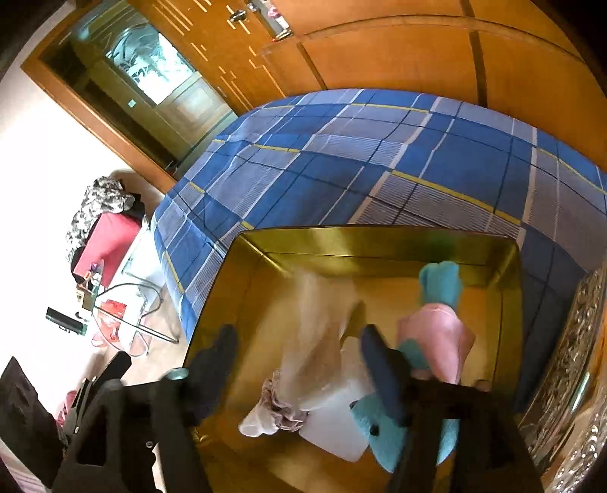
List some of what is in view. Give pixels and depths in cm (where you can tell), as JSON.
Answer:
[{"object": "frilly scrunchie", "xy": [281, 406], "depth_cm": 15.4}, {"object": "gauze roll", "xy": [319, 326]}, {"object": "tray", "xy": [379, 243], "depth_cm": 19.3}, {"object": "blue plush toy", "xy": [379, 432], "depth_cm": 10.3}, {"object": "embossed silver box", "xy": [569, 372]}]

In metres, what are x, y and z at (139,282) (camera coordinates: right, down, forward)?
(-1.014, 0.111, 1.238)

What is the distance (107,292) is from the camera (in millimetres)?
1102

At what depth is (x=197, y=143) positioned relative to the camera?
111.81 inches

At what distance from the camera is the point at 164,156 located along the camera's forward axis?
8.563 ft

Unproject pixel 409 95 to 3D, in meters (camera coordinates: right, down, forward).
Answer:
(0.203, -0.308, 0.305)

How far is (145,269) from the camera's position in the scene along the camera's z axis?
4.099 ft

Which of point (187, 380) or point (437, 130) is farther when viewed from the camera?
point (437, 130)

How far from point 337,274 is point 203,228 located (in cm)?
28.8

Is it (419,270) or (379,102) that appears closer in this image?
(419,270)

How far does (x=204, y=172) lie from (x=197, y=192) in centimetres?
8.5

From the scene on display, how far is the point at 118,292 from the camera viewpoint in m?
1.16

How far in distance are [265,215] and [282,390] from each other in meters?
0.25

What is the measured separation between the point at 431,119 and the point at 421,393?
1.204 feet

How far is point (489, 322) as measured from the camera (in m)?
0.14

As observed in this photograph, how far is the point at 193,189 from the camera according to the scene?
532mm

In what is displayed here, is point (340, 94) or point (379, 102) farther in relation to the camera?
point (340, 94)

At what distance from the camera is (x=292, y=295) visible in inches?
9.86
